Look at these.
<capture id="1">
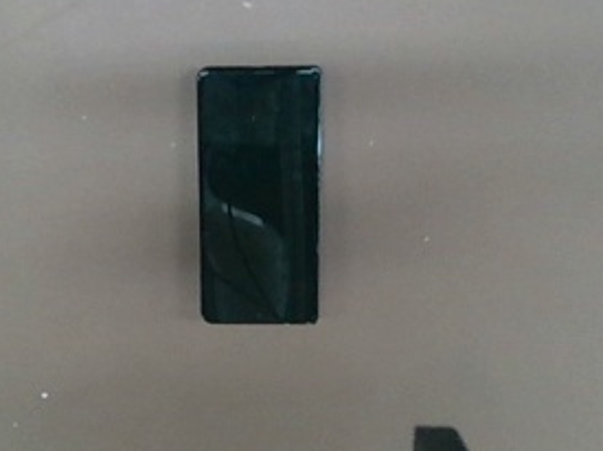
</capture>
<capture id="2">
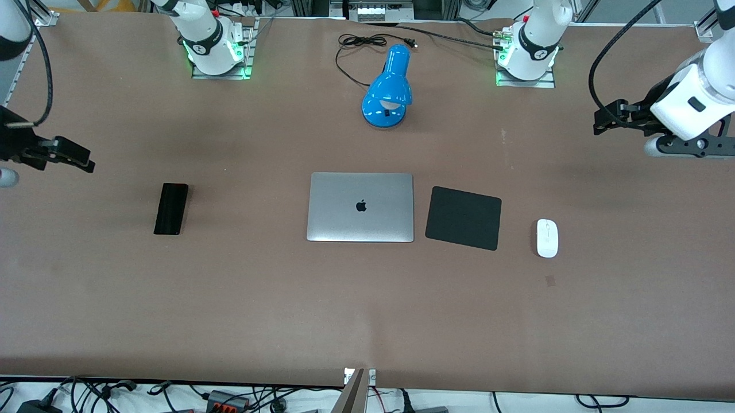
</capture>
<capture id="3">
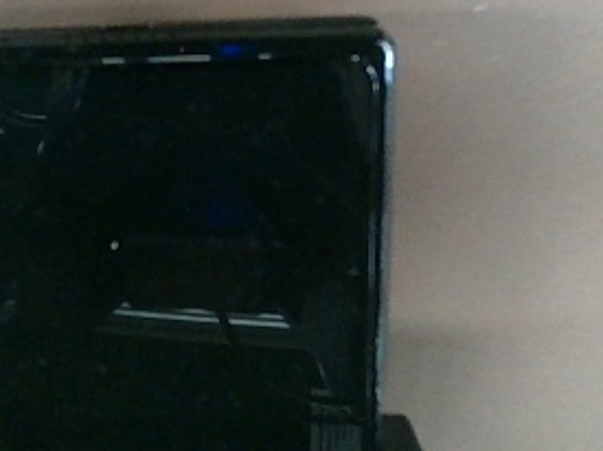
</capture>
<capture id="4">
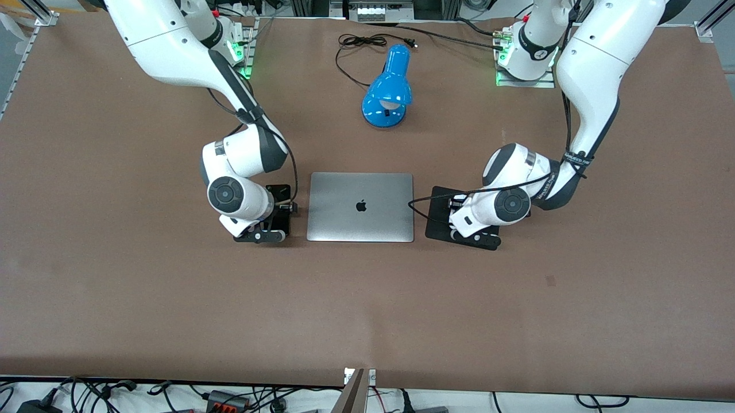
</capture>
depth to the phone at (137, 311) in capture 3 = 13.1cm
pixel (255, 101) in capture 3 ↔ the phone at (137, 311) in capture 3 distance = 3.9cm
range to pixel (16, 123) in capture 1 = 48.9cm
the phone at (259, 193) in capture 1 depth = 50.4cm
